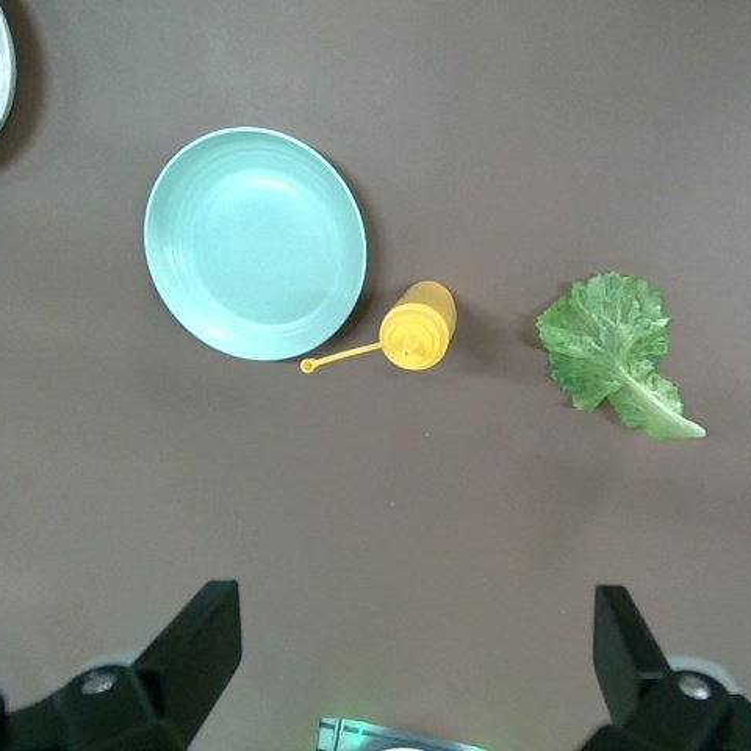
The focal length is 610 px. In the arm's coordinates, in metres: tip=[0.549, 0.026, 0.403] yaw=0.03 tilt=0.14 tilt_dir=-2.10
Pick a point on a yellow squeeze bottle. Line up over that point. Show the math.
Yellow squeeze bottle: pixel (418, 324)
Where the gripper would land: (478, 339)
Offset right in the picture ≈ -0.035 m
Offset up in the picture ≈ 0.036 m
Picture right, in the arm's axes = (cos(yaw), sin(yaw)) = (cos(0.03), sin(0.03)) = (1.000, 0.030)
Picture up, in the arm's axes = (-sin(yaw), cos(yaw)) = (-0.030, 1.000)
Move = offset right · picture right + offset up · picture up = -0.035 · (1.000, 0.030) + 0.036 · (-0.030, 1.000) = (-0.036, 0.035) m
Goal = tip + move = (0.549, 0.026) + (-0.036, 0.035) = (0.513, 0.061) m
Length of the move = √((-0.036)² + 0.035²) = 0.050 m
Lined up already (within 0.02 m)? 0.050 ≥ 0.02, so no
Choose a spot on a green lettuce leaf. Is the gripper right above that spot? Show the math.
Green lettuce leaf: pixel (606, 337)
Where the gripper would land: (478, 339)
Offset right in the picture ≈ 0.112 m
Offset up in the picture ≈ 0.006 m
Picture right, in the arm's axes = (cos(yaw), sin(yaw)) = (cos(0.03), sin(0.03)) = (1.000, 0.030)
Picture up, in the arm's axes = (-sin(yaw), cos(yaw)) = (-0.030, 1.000)
Move = offset right · picture right + offset up · picture up = 0.112 · (1.000, 0.030) + 0.006 · (-0.030, 1.000) = (0.112, 0.009) m
Goal = tip + move = (0.549, 0.026) + (0.112, 0.009) = (0.661, 0.035) m
Length of the move = √(0.112² + 0.009²) = 0.112 m
Lined up (within 0.02 m)? 0.112 ≥ 0.02, so no
